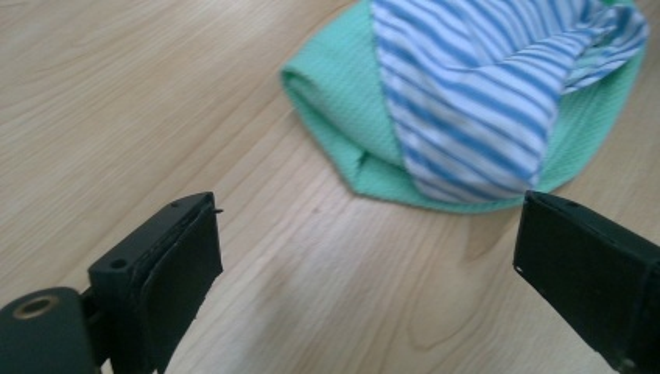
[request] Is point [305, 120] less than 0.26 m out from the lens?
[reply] Yes
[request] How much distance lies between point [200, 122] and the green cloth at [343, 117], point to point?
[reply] Approximately 0.074 m
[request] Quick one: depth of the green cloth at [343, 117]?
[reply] Approximately 0.147 m
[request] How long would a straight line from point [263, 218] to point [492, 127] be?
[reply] Approximately 0.100 m
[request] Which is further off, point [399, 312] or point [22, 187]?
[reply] Point [22, 187]
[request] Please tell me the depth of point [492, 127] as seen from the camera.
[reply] Approximately 0.125 m
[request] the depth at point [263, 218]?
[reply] Approximately 0.151 m
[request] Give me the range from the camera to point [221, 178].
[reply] Approximately 0.158 m
